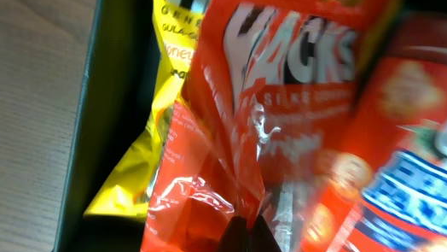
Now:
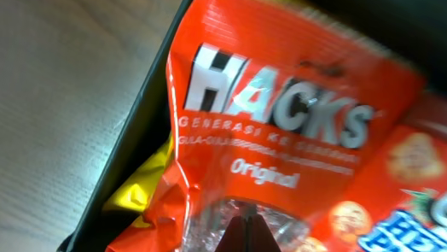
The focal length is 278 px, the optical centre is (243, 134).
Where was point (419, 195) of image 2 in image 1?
[419, 129]
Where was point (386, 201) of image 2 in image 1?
[383, 143]
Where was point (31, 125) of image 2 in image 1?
[1, 143]
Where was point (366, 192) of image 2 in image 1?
[361, 139]
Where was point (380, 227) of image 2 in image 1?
[382, 174]
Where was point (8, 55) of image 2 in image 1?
out of view
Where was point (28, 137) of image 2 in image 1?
[1, 157]
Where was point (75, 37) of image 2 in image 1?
[24, 38]
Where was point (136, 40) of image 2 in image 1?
[90, 30]
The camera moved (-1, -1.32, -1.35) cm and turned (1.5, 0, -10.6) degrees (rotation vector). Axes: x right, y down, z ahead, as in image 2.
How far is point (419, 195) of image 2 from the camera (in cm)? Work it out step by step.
In image 1: (419, 129)
Lens distortion: small
With the camera's turn undone = (419, 129) rotated by (-1.5, 0, 10.6) degrees = (416, 169)
Shift in y = 169 - 195 = -26 px
Pixels from centre = 169 - 134 = 35 px
Depth = (focal length * move down - pixels from centre * move ahead) / shift = (278 * (-1.32) - 35 * (-1.35)) / (-26) = (-366.96 - (-47.25)) / (-26) = -319.71 / (-26) = 12.3 cm
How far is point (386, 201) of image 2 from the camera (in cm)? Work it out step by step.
In image 1: (383, 143)
Lens distortion: small
With the camera's turn undone = (383, 143) rotated by (-1.5, 0, 10.6) degrees = (379, 176)
Shift in y = 176 - 201 = -25 px
Pixels from centre = 176 - 134 = 42 px
Depth = (focal length * move down - pixels from centre * move ahead) / shift = (278 * (-1.32) - 42 * (-1.35)) / (-25) = (-366.96 - (-56.7)) / (-25) = -310.26 / (-25) = 12.4 cm
